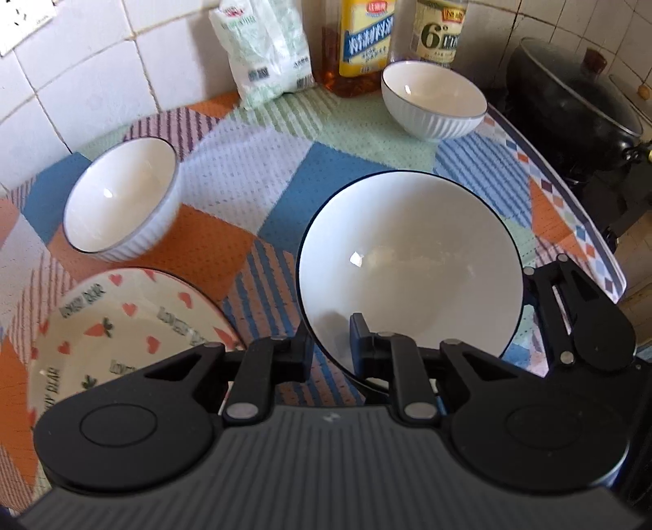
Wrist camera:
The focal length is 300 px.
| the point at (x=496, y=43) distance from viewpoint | 399 mm |
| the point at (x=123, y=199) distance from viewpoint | 245 mm |
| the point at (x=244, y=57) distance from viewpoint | 269 mm |
